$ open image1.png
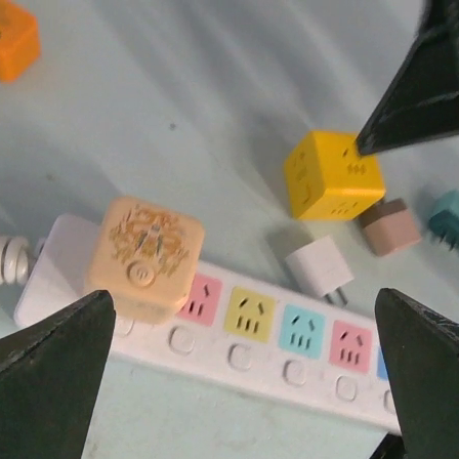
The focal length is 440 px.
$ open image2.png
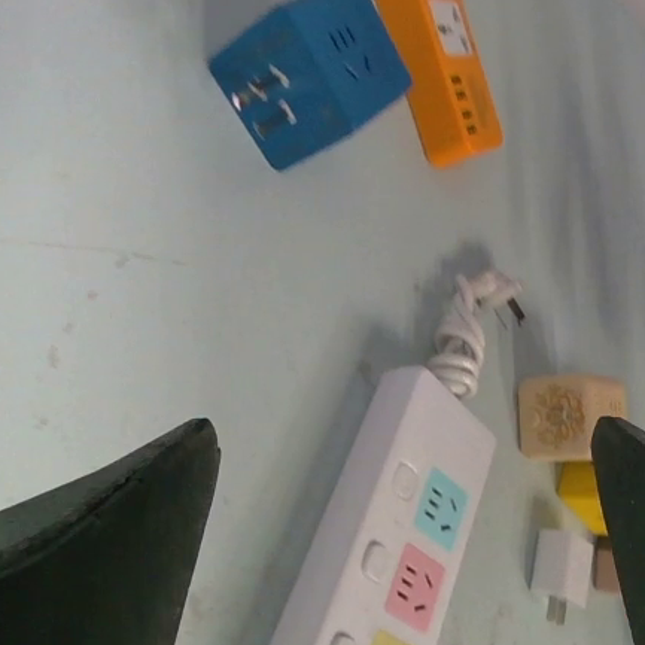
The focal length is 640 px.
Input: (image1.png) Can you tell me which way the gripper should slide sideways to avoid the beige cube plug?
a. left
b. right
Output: b
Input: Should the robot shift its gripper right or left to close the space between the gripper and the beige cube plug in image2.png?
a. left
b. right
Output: b
